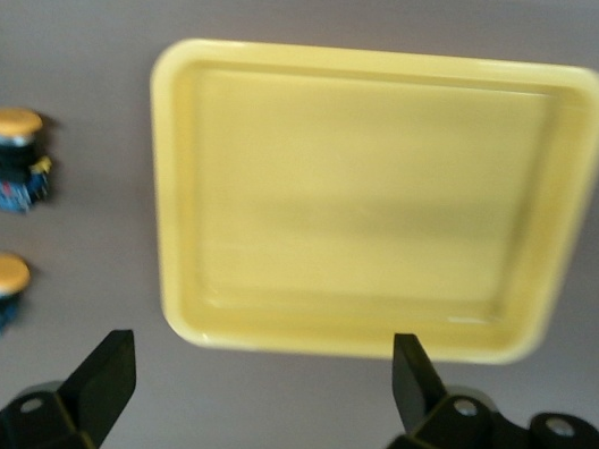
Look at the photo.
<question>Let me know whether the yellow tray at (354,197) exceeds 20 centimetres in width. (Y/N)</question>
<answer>Y</answer>
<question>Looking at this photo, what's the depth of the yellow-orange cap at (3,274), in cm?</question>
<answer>Its depth is about 38.1 centimetres.</answer>
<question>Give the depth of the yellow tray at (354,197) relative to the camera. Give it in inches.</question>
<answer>The yellow tray at (354,197) sits about 14.7 inches away.</answer>
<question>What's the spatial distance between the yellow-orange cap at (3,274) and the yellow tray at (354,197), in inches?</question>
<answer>Somewhere around 12.3 inches.</answer>
